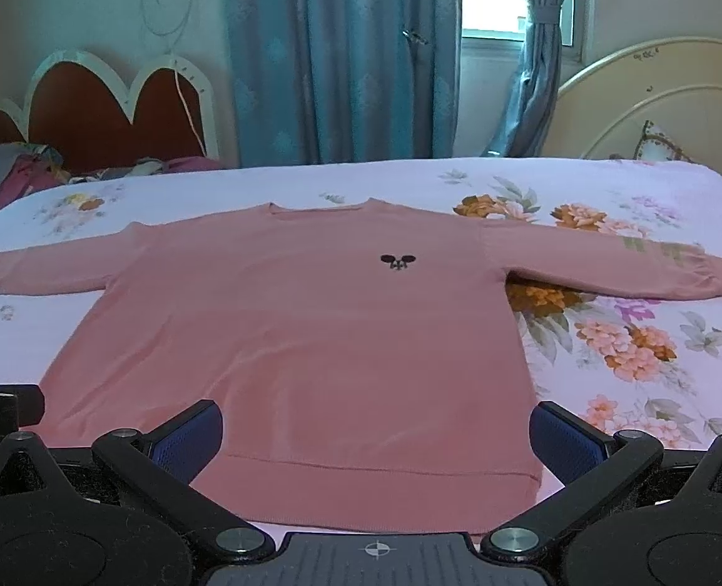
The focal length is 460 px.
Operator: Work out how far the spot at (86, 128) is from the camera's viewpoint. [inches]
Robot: 67.8 inches
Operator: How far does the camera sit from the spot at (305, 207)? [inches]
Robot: 29.9 inches
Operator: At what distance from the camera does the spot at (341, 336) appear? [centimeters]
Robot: 47.3 centimeters
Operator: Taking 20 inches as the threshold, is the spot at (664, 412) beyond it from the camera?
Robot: No
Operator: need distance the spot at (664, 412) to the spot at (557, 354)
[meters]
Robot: 0.126 meters
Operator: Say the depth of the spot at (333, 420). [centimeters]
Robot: 38.4 centimeters
